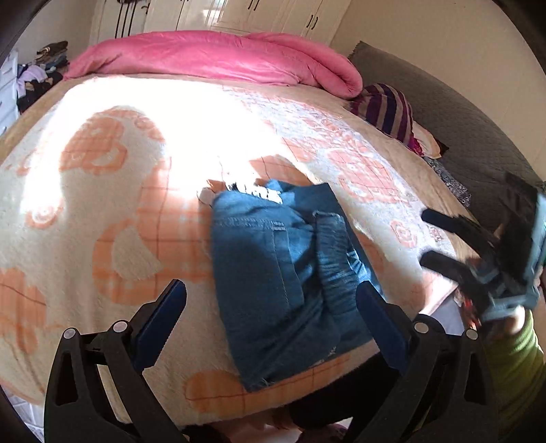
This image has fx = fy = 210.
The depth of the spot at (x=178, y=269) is 7.3 inches.
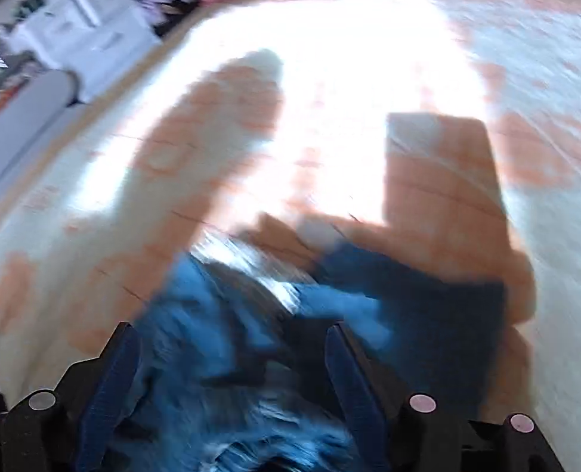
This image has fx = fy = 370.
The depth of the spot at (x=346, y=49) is 16.0 inches.
